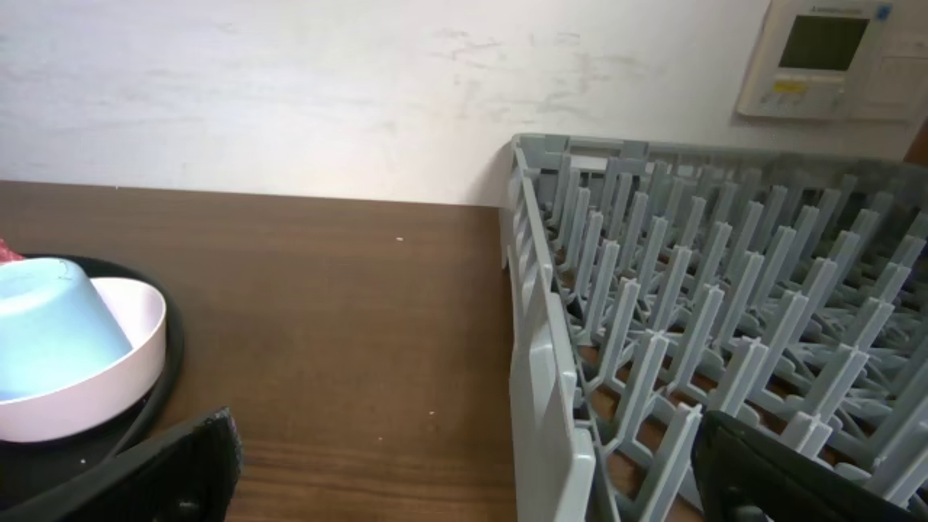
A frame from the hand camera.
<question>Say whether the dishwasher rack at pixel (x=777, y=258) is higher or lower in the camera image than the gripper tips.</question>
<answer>The dishwasher rack at pixel (x=777, y=258) is higher in the camera image.</answer>
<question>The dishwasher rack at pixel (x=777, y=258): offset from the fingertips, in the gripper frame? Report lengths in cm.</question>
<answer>The gripper should go 26.8 cm right, 9.3 cm down and 29.1 cm forward.</answer>
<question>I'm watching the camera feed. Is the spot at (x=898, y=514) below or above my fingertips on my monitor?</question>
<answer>In the picture, the spot at (x=898, y=514) is below the fingertips.</answer>
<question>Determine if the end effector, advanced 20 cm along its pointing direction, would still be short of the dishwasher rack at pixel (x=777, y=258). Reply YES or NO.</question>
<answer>YES</answer>
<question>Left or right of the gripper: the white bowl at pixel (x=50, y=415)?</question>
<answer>Confirmed: left.</answer>
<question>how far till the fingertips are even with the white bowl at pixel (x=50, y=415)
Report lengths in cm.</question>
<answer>Around 12.7 cm forward.</answer>
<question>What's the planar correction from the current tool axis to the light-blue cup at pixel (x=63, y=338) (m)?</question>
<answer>The sideways and vertical offset from the gripper's axis to the light-blue cup at pixel (x=63, y=338) is 0.226 m left and 0.080 m down.</answer>
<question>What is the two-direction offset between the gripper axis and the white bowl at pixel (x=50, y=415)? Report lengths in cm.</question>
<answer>The alignment correction needed for the white bowl at pixel (x=50, y=415) in the gripper frame is 22.9 cm left and 11.6 cm down.</answer>
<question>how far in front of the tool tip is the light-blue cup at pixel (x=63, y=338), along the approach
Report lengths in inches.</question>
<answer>5.8 in from the fingertips.</answer>
